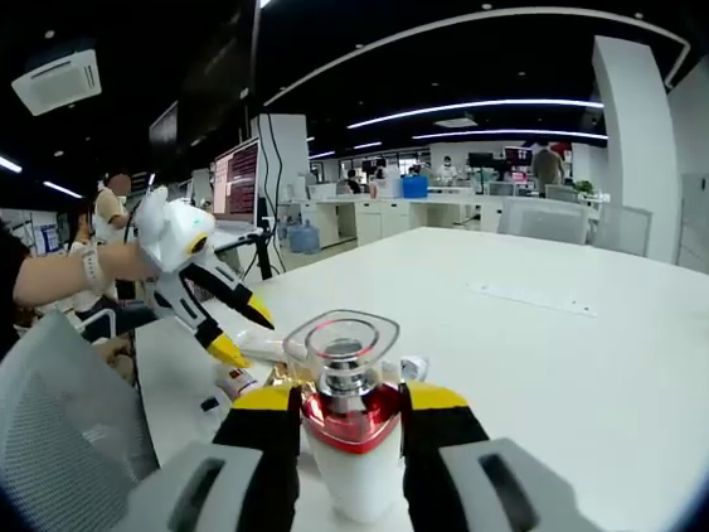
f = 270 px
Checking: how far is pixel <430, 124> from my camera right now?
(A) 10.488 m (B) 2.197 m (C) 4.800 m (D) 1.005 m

C

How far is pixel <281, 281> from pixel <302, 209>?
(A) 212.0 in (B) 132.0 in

B

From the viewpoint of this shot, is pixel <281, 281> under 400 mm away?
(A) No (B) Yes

A

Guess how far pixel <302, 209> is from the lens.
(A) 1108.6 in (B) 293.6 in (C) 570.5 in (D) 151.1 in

D

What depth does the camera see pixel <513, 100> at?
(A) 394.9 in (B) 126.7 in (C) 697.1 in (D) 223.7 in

B

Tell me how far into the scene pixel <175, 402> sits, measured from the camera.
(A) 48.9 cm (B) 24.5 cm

B

